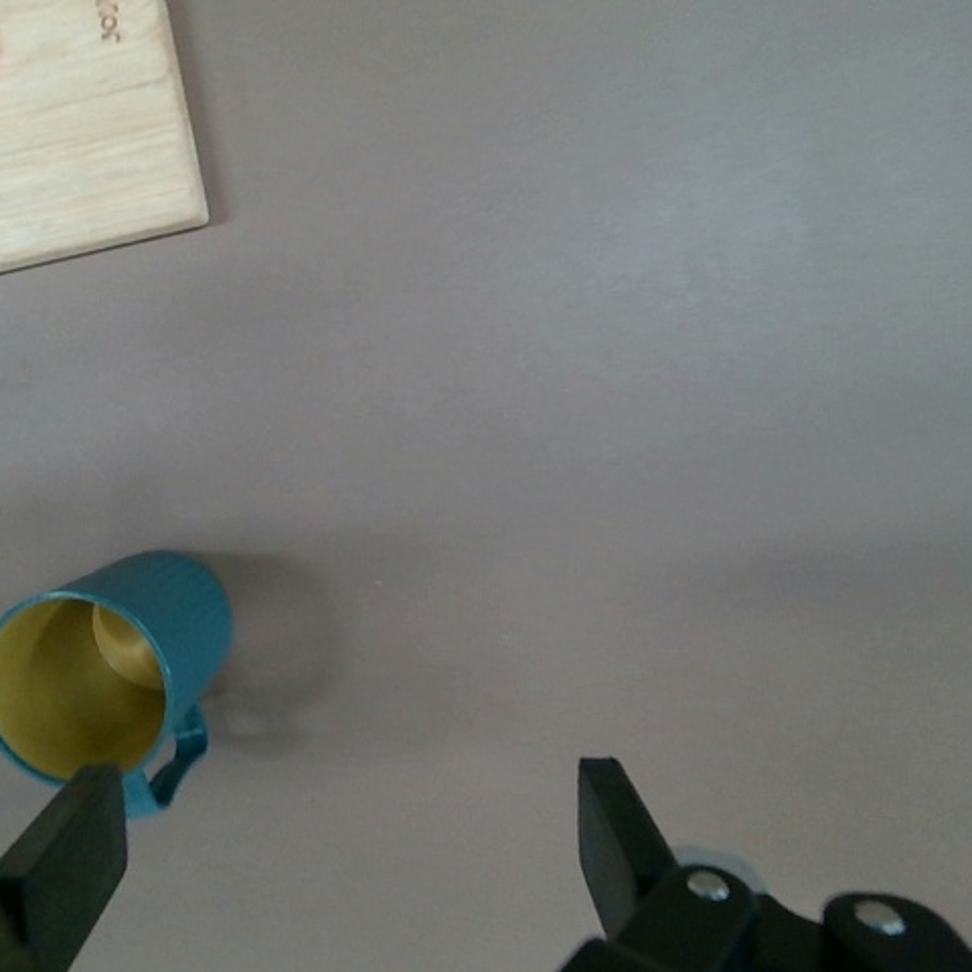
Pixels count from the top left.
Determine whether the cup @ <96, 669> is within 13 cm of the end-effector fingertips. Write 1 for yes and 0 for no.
0
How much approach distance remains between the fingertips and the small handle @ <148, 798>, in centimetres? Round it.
15 cm
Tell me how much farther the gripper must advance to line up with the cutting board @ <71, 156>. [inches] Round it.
9 in
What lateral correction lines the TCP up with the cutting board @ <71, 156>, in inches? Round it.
left by 6 in
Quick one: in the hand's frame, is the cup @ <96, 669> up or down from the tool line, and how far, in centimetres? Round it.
down by 6 cm
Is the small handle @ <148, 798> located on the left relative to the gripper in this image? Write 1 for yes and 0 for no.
1
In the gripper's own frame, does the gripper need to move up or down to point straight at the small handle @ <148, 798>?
down
